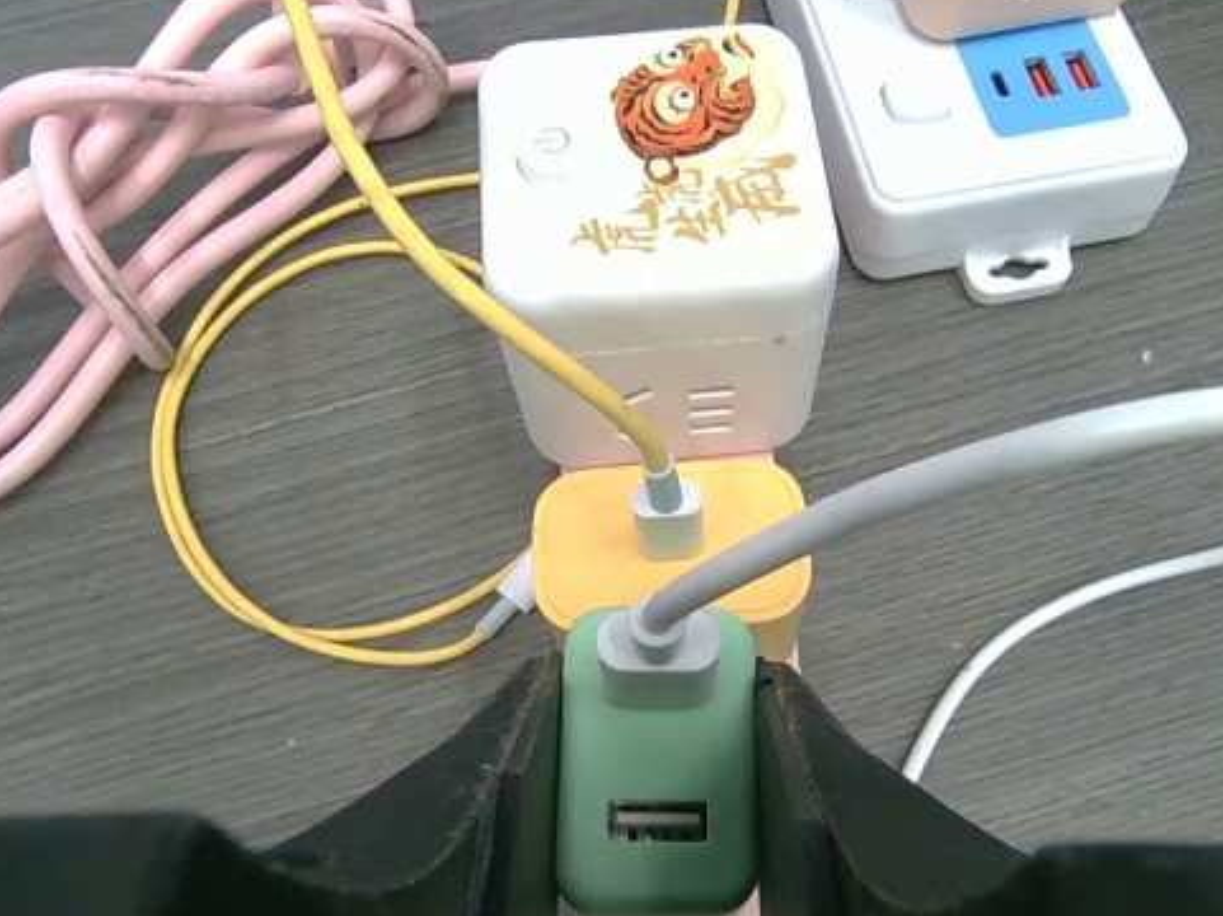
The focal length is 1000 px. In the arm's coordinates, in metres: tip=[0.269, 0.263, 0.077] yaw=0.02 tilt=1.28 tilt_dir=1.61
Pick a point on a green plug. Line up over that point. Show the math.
Green plug: at (659, 779)
Spot straight below the gripper: (664, 694)
Error right in the picture ≈ 0.001 m
Error up in the picture ≈ -0.017 m
Picture right, in the arm's axes = (cos(yaw), sin(yaw)) = (cos(0.02), sin(0.02)) = (1.000, 0.020)
Picture up, in the arm's axes = (-sin(yaw), cos(yaw)) = (-0.020, 1.000)
Move = error right · picture right + error up · picture up = 0.001 · (1.000, 0.020) + (-0.017) · (-0.020, 1.000) = (0.001, -0.017) m
Target = tip + move = (0.269, 0.263) + (0.001, -0.017) = (0.270, 0.246) m
Distance to move = √(0.001² + (-0.017)²) = 0.017 m
Lined up before the move (within 0.02 m)? 0.017 < 0.02, so yes
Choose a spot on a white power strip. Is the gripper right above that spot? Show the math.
White power strip: at (997, 153)
Spot straight below the gripper: (664, 694)
Error right in the picture ≈ 0.073 m
Error up in the picture ≈ 0.137 m
Picture right, in the arm's axes = (cos(yaw), sin(yaw)) = (cos(0.02), sin(0.02)) = (1.000, 0.020)
Picture up, in the arm's axes = (-sin(yaw), cos(yaw)) = (-0.020, 1.000)
Move = error right · picture right + error up · picture up = 0.073 · (1.000, 0.020) + 0.137 · (-0.020, 1.000) = (0.070, 0.138) m
Target = tip + move = (0.269, 0.263) + (0.070, 0.138) = (0.339, 0.401) m
Distance to move = √(0.070² + 0.138²) = 0.155 m
Lined up (within 0.02 m)? 0.155 ≥ 0.02, so no
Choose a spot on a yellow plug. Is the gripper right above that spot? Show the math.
Yellow plug: at (591, 568)
Spot straight below the gripper: (664, 694)
Error right in the picture ≈ -0.011 m
Error up in the picture ≈ 0.017 m
Picture right, in the arm's axes = (cos(yaw), sin(yaw)) = (cos(0.02), sin(0.02)) = (1.000, 0.020)
Picture up, in the arm's axes = (-sin(yaw), cos(yaw)) = (-0.020, 1.000)
Move = error right · picture right + error up · picture up = -0.011 · (1.000, 0.020) + 0.017 · (-0.020, 1.000) = (-0.011, 0.017) m
Target = tip + move = (0.269, 0.263) + (-0.011, 0.017) = (0.258, 0.280) m
Distance to move = √((-0.011)² + 0.017²) = 0.02025 m
Lined up (within 0.02 m)? 0.02025 ≥ 0.02, so no
